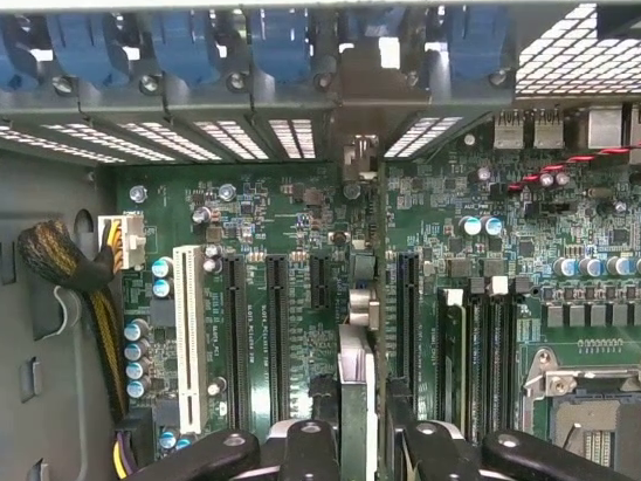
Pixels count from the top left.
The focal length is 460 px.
the spot at pixel (310, 234) depth (from camera) (mm): 217
estimated depth of the gpu seen at (357, 430) (mm): 131
the spot at pixel (555, 468) depth (from camera) (mm): 86
Euclidean distance the gpu seen at (357, 430) to the spot at pixel (594, 190) (mm): 166
the spot at pixel (443, 349) distance from viewpoint (mm): 215
the spot at pixel (97, 232) distance from viewpoint (mm): 210
